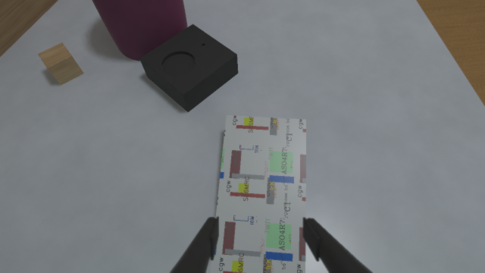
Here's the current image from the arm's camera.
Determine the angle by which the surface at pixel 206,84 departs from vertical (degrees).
0
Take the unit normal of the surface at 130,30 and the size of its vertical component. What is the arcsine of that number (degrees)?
1
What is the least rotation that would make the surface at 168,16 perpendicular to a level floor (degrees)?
1
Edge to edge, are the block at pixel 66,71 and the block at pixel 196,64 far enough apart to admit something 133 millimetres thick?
no
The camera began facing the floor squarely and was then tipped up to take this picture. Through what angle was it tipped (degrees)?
31
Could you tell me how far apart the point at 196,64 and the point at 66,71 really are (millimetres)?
171
